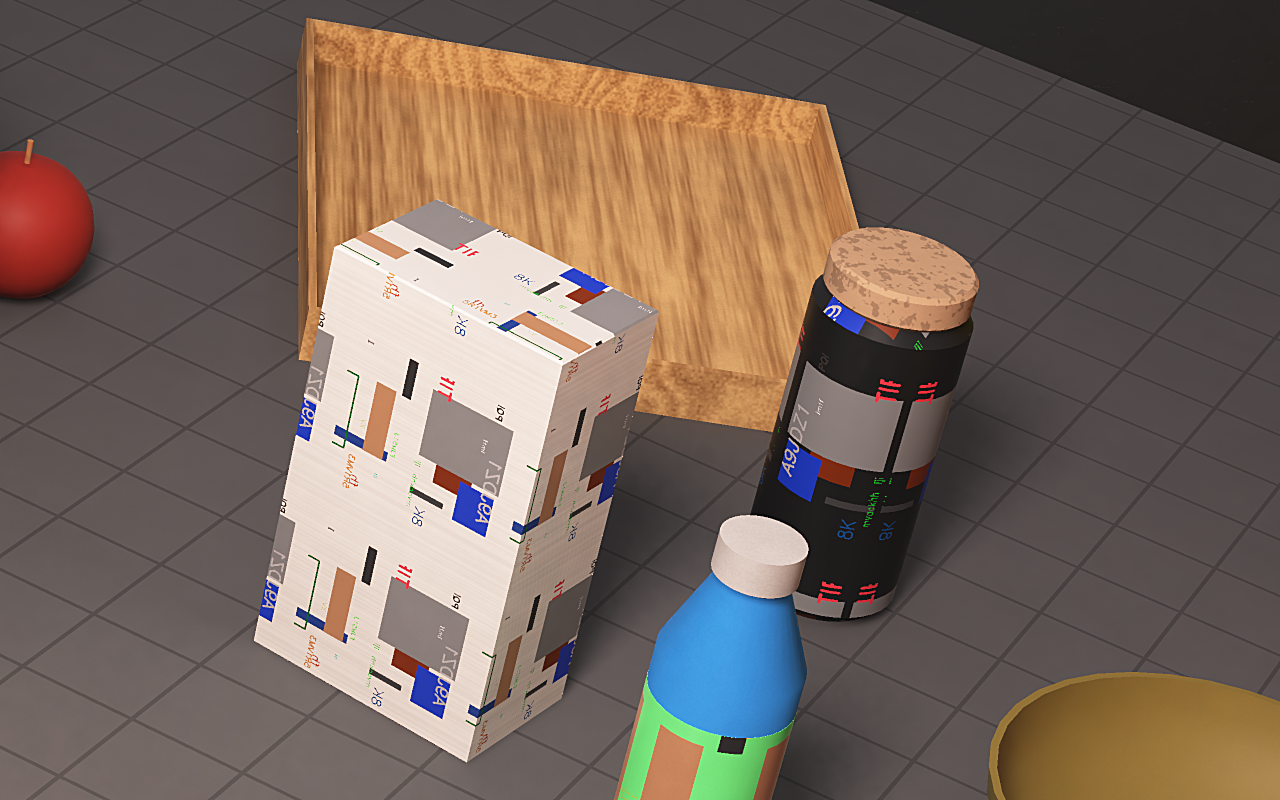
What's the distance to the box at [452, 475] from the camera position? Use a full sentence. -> The depth of the box at [452, 475] is 136cm.
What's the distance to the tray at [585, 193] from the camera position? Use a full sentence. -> The depth of the tray at [585, 193] is 182cm.
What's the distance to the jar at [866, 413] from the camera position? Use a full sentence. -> The depth of the jar at [866, 413] is 149cm.
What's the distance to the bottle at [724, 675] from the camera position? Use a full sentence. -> The depth of the bottle at [724, 675] is 128cm.
